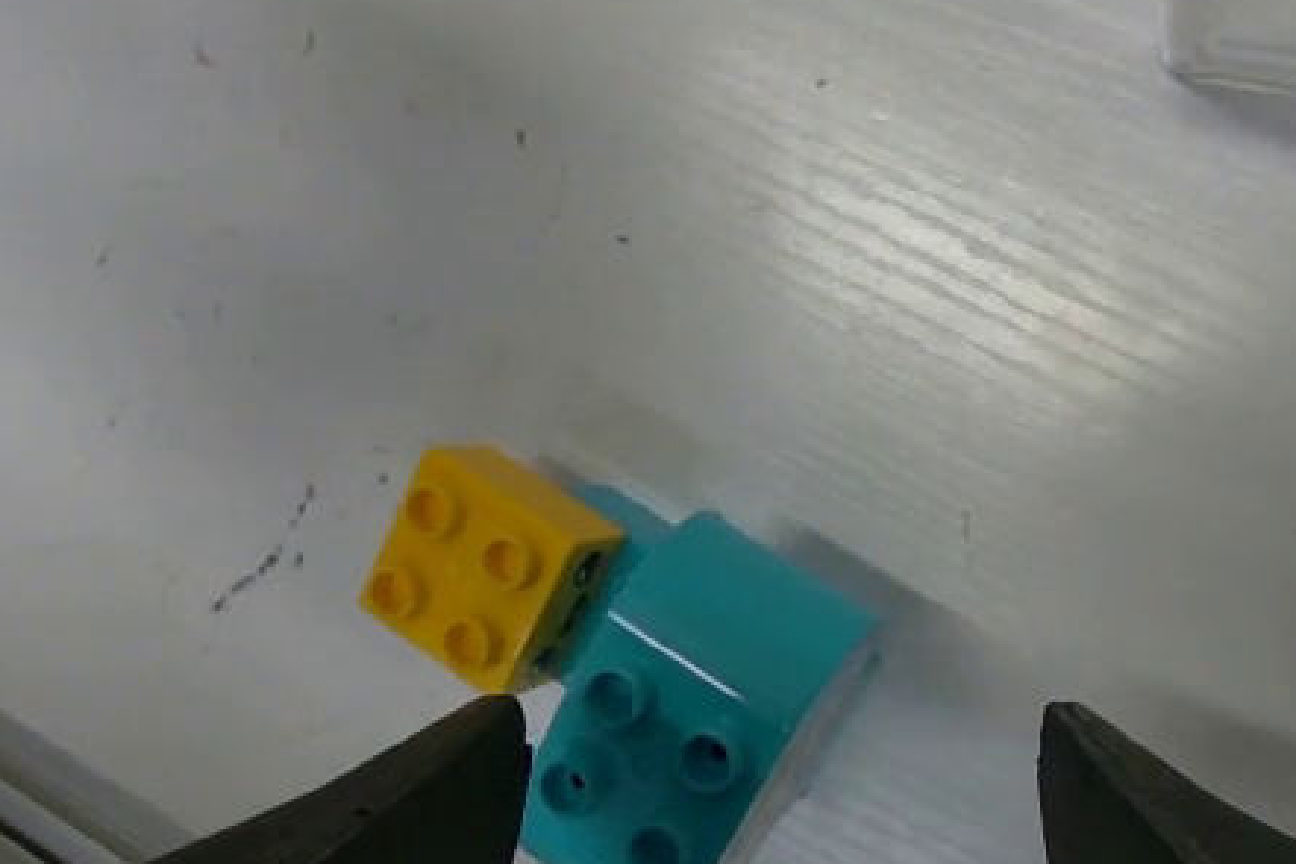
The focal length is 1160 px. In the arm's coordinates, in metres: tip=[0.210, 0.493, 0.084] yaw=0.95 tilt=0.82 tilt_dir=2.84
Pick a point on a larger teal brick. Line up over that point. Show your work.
Larger teal brick: at (695, 753)
Spot straight below the gripper: (796, 719)
Error right in the image ≈ -0.013 m
Error up in the image ≈ -0.006 m
Image right, in the arm's axes = (cos(yaw), sin(yaw)) = (cos(0.95), sin(0.95)) = (0.582, 0.813)
Image up, in the arm's axes = (-sin(yaw), cos(yaw)) = (-0.813, 0.582)
Move = error right · image right + error up · image up = -0.013 · (0.582, 0.813) + (-0.006) · (-0.813, 0.582) = (-0.003, -0.014) m
Goal = tip + move = (0.210, 0.493) + (-0.003, -0.014) = (0.207, 0.479) m
Distance to move = √((-0.003)² + (-0.014)²) = 0.014 m
Lined up already (within 0.02 m)? 0.014 < 0.02, so yes
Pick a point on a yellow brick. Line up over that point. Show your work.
Yellow brick: at (480, 568)
Spot straight below the gripper: (796, 719)
Error right in the image ≈ -0.057 m
Error up in the image ≈ 0.017 m
Image right, in the arm's axes = (cos(yaw), sin(yaw)) = (cos(0.95), sin(0.95)) = (0.582, 0.813)
Image up, in the arm's axes = (-sin(yaw), cos(yaw)) = (-0.813, 0.582)
Move = error right · image right + error up · image up = -0.057 · (0.582, 0.813) + 0.017 · (-0.813, 0.582) = (-0.047, -0.036) m
Goal = tip + move = (0.210, 0.493) + (-0.047, -0.036) = (0.163, 0.457) m
Distance to move = √((-0.047)² + (-0.036)²) = 0.059 m
Lined up already (within 0.02 m)? 0.059 ≥ 0.02, so no
